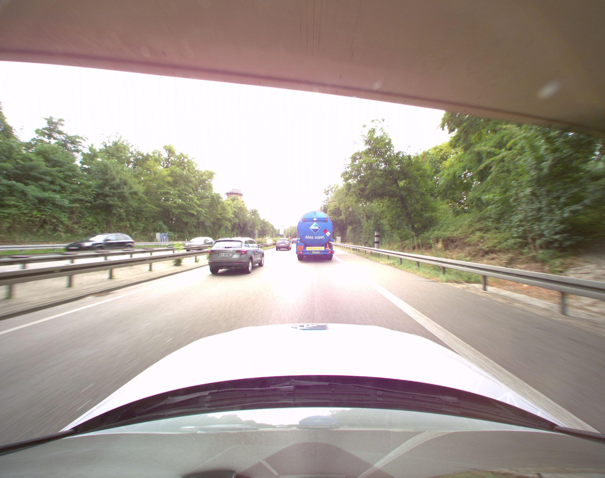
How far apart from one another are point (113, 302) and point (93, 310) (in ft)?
1.86

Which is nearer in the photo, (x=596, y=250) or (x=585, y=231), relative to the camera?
(x=596, y=250)

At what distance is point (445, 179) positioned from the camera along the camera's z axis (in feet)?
52.0

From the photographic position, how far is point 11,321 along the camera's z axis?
4387 millimetres

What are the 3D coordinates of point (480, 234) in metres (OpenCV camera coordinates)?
(9.19, -0.16, 11.96)

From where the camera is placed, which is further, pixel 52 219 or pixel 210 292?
pixel 52 219

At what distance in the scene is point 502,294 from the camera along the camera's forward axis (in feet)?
20.4

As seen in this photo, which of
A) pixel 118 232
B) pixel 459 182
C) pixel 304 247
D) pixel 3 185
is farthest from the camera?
pixel 118 232

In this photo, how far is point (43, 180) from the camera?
21409mm

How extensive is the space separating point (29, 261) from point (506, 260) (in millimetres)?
17071

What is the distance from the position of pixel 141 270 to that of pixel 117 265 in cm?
249

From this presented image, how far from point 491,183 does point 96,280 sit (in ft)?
55.2

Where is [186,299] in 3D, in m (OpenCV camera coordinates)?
(-3.07, 1.56, 5.78)

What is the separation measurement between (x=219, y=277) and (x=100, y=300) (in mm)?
3830

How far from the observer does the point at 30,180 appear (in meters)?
21.0

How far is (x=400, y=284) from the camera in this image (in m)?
7.39

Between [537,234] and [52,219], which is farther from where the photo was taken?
[52,219]

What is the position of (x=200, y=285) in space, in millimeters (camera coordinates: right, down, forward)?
(-3608, 1595, 7675)

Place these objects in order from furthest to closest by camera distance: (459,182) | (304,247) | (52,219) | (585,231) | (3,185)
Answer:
(52,219) → (3,185) → (459,182) → (304,247) → (585,231)

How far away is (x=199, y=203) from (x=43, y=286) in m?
41.9

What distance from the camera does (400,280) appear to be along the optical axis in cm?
816

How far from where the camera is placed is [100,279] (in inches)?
313

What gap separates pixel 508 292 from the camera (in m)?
6.61
